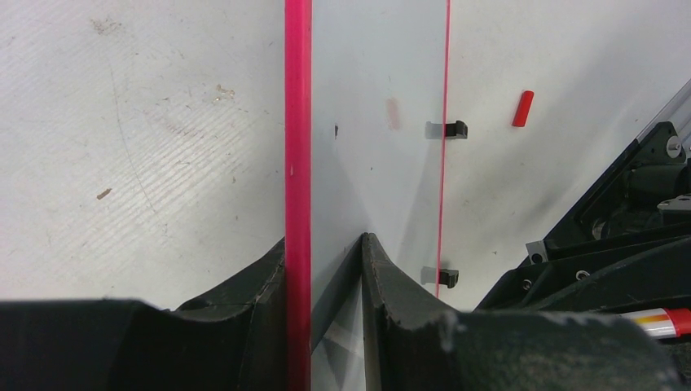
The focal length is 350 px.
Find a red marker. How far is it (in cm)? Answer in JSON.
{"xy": [526, 98], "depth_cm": 38.8}
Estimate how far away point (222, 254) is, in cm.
31.0
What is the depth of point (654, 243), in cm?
15.9
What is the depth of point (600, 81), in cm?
42.5
